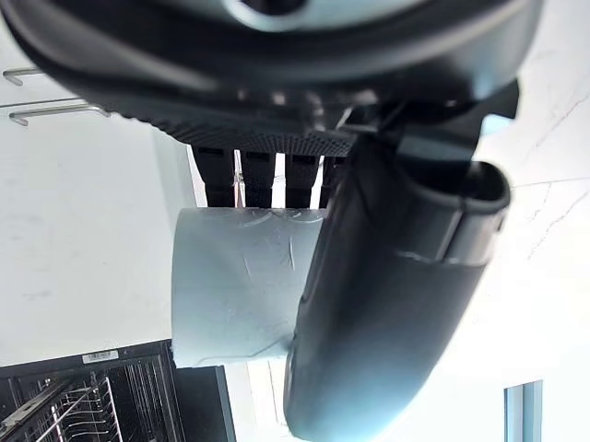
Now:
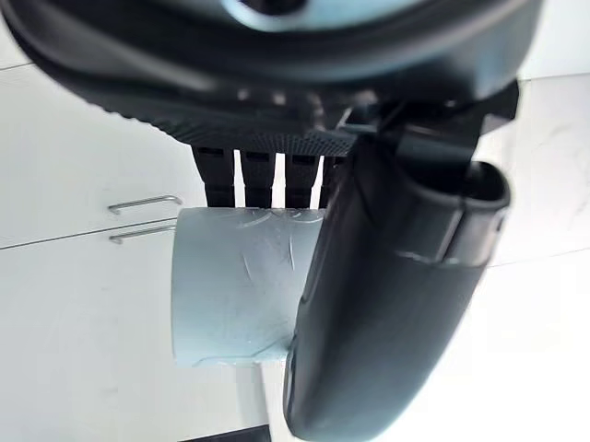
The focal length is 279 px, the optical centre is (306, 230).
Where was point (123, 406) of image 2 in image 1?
[57, 318]
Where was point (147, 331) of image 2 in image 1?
[76, 242]
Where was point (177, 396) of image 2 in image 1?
[118, 308]
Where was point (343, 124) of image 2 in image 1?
on the gripper
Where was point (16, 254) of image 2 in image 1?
out of view
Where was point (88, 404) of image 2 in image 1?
[16, 317]
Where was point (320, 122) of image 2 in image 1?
on the gripper
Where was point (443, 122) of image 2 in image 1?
on the gripper
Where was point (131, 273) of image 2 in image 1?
[47, 176]
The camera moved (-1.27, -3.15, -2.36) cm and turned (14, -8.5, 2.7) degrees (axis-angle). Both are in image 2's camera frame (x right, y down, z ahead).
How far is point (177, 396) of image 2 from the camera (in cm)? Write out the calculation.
In image 1: (118, 308)
Lens distortion: small
With the camera's turn undone = (118, 308) rotated by (-14, 8.5, -2.7) degrees = (163, 386)
Shift in x = 163 - 177 = -14 px
Pixels from centre = 163 - 306 = -143 px
Depth = (focal length · move right - pixels from centre · move ahead) / shift = (279 · (-1.27) - (-143) · (-2.36)) / (-14) = (-354.33 - 337.48) / (-14) = -691.81 / (-14) = 49.4 cm
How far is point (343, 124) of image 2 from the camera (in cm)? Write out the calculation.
In image 1: it moves with the camera, so can't triangulate
Depth ≈ 5.4 cm
